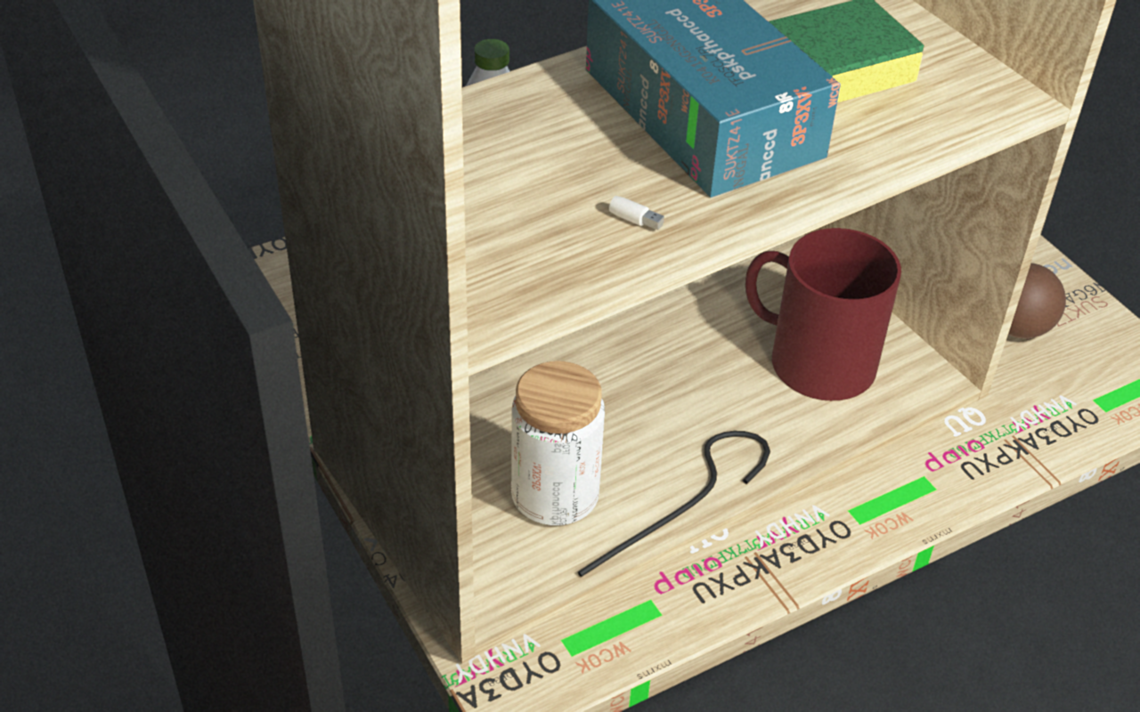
* **depth reading for the surface at [74, 491]:** 210 cm
* **camera-to-plug at [636, 213] distance:** 97 cm
* **the box at [713, 86] depth estimate:** 98 cm
